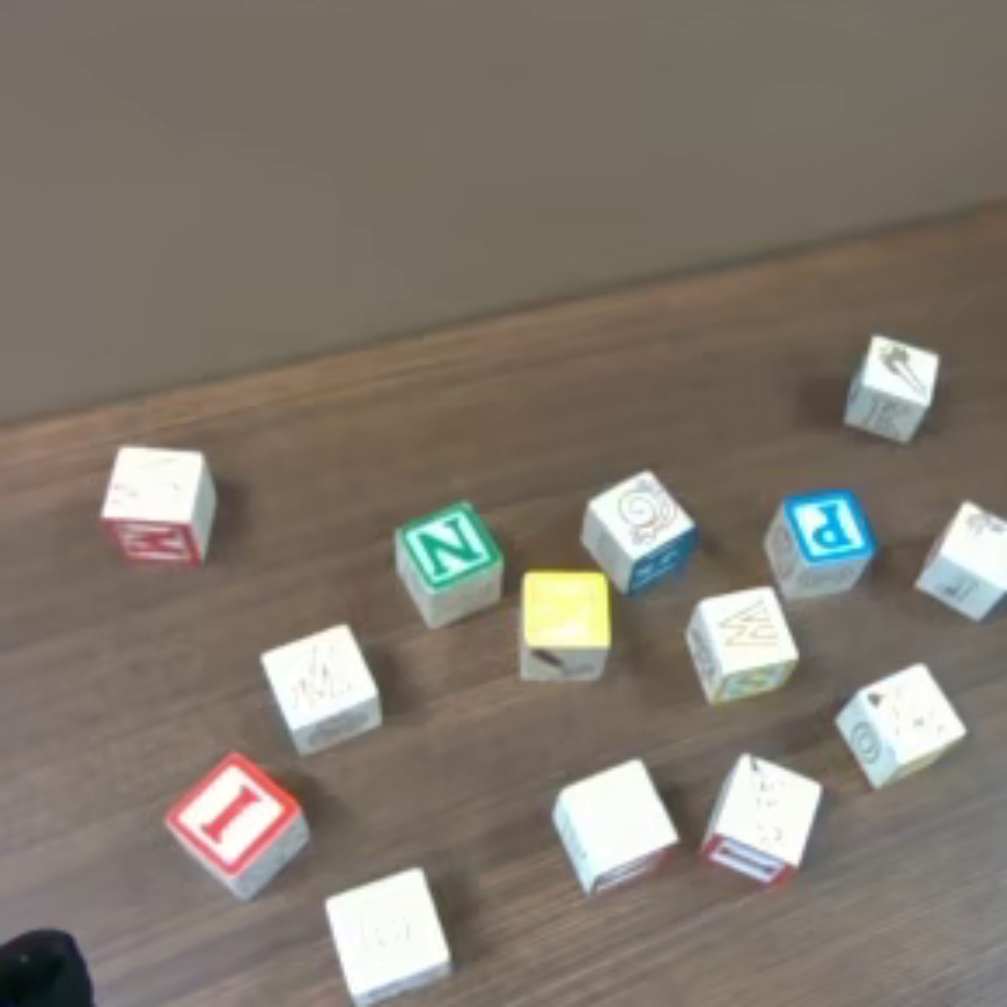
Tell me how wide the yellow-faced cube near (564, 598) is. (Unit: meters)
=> 0.031 m
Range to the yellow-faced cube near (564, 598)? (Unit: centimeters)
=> 40.4 cm
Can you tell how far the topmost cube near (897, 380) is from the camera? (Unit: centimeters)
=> 48.1 cm
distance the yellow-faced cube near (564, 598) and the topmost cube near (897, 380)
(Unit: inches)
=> 7.2 in
